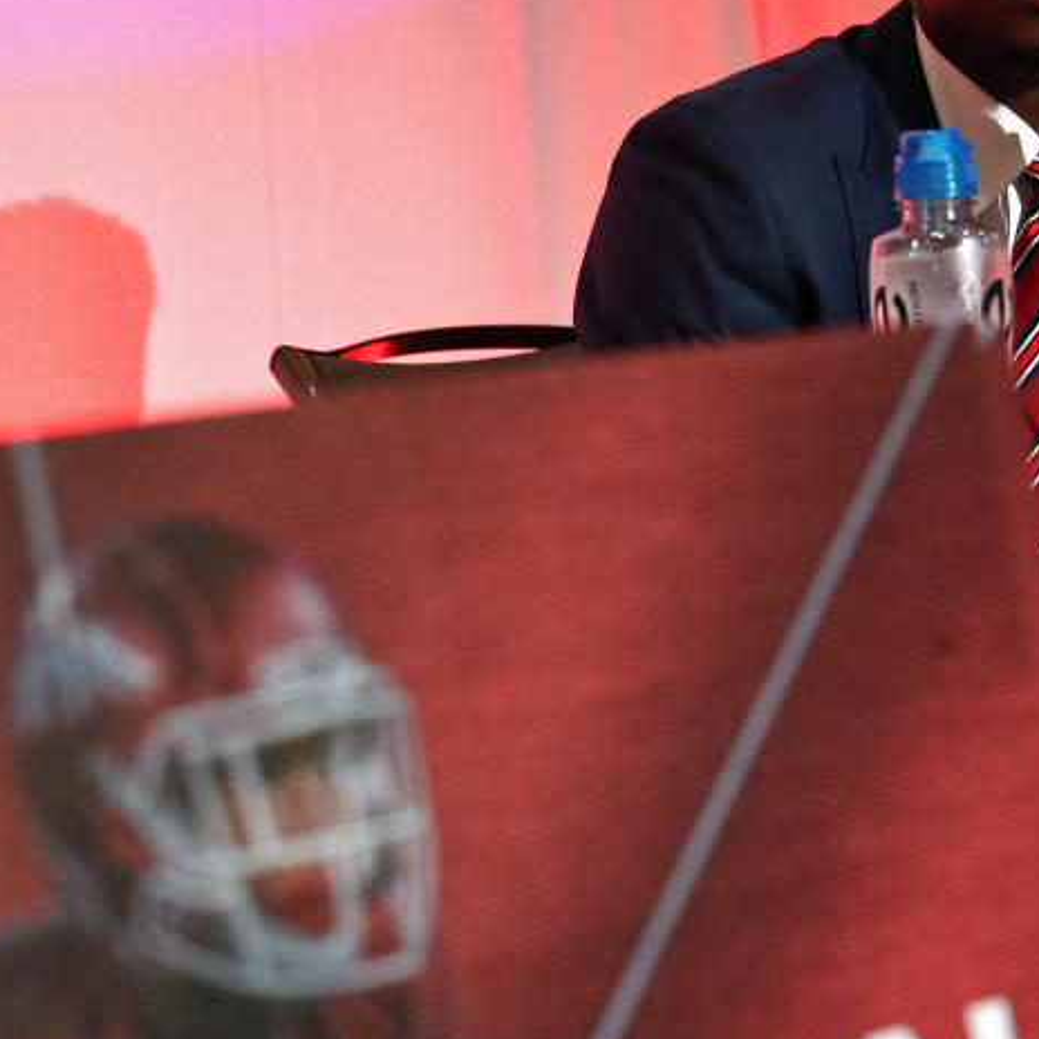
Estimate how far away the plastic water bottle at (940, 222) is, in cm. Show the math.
Edges: (937, 127), (937, 327)
True size ≈ 13.7 cm
Size in pixels = 327 - 127 = 200 px
Focal length ≈ 2380 px
Depth = focal length * true size / size in pixels = 2380 * 13.7 / 200 = 163.0 cm
